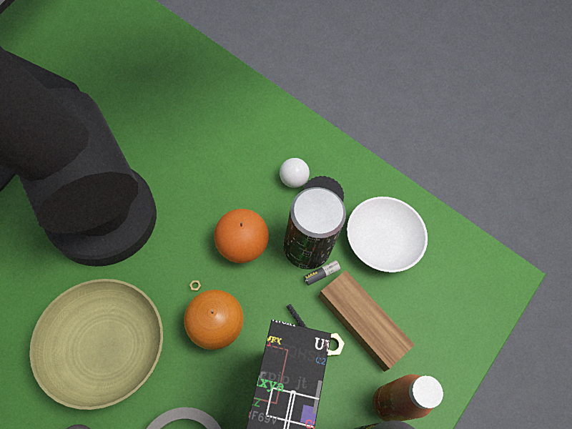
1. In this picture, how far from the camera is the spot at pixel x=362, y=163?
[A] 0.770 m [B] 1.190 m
[A]
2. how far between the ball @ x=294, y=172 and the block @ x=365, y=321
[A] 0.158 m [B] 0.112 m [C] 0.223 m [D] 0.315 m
[C]
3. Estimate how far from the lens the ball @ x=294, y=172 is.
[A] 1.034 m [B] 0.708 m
[B]
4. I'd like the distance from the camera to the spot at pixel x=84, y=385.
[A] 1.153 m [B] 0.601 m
[B]
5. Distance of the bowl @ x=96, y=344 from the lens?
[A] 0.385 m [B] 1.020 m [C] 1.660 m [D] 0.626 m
[D]
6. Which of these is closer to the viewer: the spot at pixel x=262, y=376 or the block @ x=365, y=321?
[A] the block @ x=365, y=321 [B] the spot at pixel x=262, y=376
[B]
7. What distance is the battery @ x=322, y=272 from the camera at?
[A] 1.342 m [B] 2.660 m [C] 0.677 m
[C]
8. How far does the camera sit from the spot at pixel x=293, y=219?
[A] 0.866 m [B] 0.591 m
[B]
